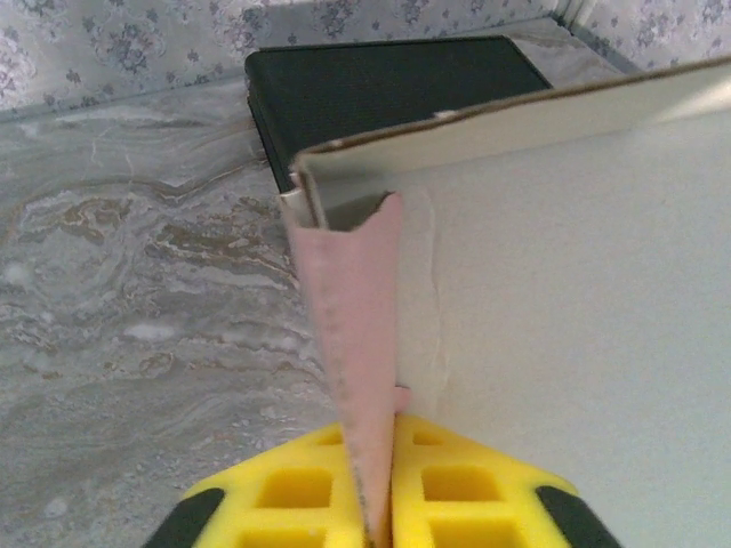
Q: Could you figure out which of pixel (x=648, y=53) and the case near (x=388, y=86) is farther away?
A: pixel (x=648, y=53)
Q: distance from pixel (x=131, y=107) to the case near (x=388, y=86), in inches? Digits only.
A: 10.0
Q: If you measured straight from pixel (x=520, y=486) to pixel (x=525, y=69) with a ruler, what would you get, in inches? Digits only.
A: 19.5
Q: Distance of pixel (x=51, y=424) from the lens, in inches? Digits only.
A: 10.8
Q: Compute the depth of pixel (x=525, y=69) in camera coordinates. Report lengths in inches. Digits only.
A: 18.4
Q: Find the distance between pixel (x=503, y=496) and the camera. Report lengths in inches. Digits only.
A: 2.4
